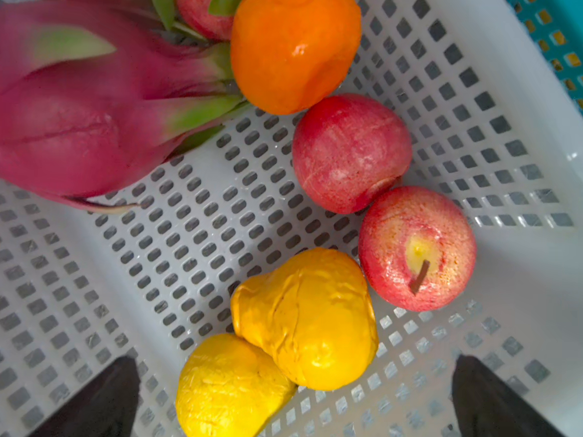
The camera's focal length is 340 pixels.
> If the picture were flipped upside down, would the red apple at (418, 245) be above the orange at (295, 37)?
yes
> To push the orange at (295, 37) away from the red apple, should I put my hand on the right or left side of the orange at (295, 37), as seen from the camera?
right
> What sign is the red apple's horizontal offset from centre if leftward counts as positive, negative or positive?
negative
